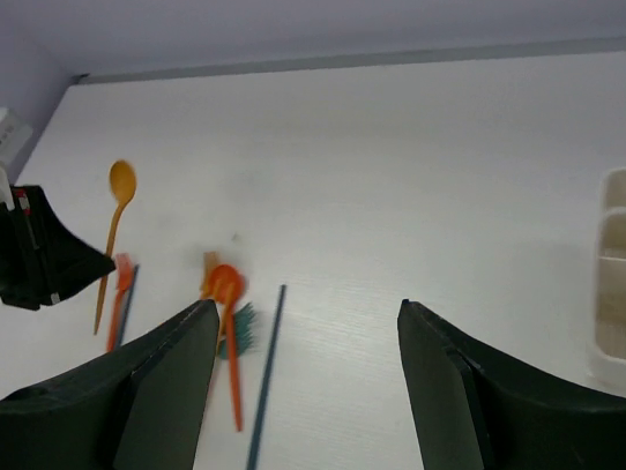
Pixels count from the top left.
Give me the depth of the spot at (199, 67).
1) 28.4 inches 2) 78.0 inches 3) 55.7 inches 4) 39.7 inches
1
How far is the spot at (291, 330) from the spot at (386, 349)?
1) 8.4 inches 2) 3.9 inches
2
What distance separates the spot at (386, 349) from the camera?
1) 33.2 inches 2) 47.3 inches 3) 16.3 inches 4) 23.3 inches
3
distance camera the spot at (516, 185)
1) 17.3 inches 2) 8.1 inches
1
